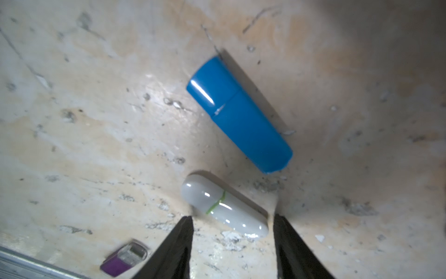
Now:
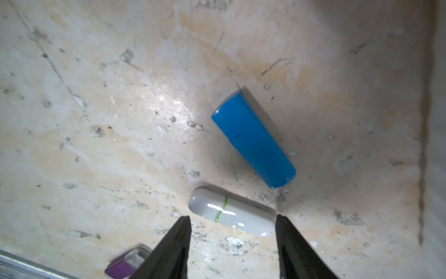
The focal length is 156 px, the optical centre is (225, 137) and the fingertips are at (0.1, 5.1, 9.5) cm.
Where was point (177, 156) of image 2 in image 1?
[157, 141]
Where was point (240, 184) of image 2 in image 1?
[230, 171]
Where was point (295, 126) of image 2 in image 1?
[289, 98]
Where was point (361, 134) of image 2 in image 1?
[372, 104]
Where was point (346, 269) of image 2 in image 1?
[358, 265]
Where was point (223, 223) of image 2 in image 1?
[217, 216]
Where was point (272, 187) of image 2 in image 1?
[267, 174]
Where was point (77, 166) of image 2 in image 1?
[55, 157]
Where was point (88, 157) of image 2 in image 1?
[65, 145]
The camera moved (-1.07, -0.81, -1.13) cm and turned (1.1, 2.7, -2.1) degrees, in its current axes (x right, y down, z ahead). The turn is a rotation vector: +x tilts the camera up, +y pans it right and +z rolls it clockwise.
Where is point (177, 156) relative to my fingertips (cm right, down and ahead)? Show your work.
Same point in image 1: (157, 141)
Lens distortion: small
Corrected for the turn = (157, 141) rotated by (-1.1, -2.7, 2.1) degrees = (148, 141)
Disparity in x = 148 - 177 = -29 px
Pixels from centre = 148 - 225 = -77 px
Depth = (focal length * move right - pixels from centre * move ahead) / disparity = (156 * (-1.07) - (-77) * (-1.13)) / (-29) = (-166.92 - 87.01) / (-29) = -253.93 / (-29) = 8.8 cm
Right of the camera = (x - centre x) * depth / focal length = (177 - 225) * 8.8 / 156 = -2.7 cm
Down from the camera = (y - centre y) * depth / focal length = (156 - 137) * 8.8 / 156 = 1.1 cm
Offset = (right, down, depth) - fingertips = (-2.7, 1.1, 8.8) - (0.1, 5.1, 9.5) = (-2.8, -4.0, -0.7) cm
Would the fingertips close on that exact spot? no
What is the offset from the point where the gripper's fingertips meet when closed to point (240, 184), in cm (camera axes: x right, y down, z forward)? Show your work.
Same point in image 1: (230, 171)
Lens distortion: small
Corrected for the turn = (230, 171) rotated by (-1.1, -2.7, 2.1) degrees = (221, 174)
Disparity in x = 221 - 240 = -19 px
Pixels from centre = 221 - 225 = -4 px
Depth = (focal length * move right - pixels from centre * move ahead) / disparity = (156 * (-1.07) - (-4) * (-1.13)) / (-19) = (-166.92 - 4.52) / (-19) = -171.44 / (-19) = 9.0 cm
Right of the camera ~ 0.8 cm
Down from the camera ~ 2.5 cm
Offset = (right, down, depth) - fingertips = (0.8, 2.5, 9.0) - (0.1, 5.1, 9.5) = (0.7, -2.6, -0.5) cm
Would the fingertips close on that exact spot? no
